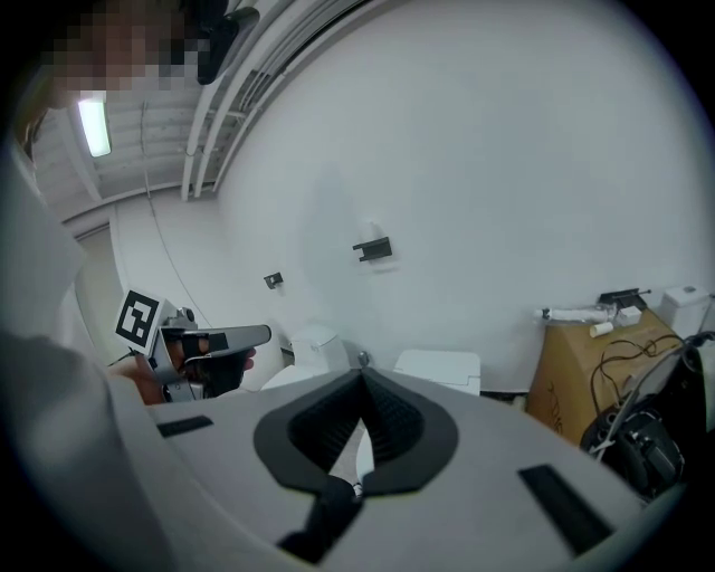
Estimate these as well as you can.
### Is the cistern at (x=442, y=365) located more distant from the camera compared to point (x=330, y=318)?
Nope

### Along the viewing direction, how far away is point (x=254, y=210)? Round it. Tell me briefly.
1.42m or so.

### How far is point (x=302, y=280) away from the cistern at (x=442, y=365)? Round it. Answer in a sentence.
I get 1.15m.

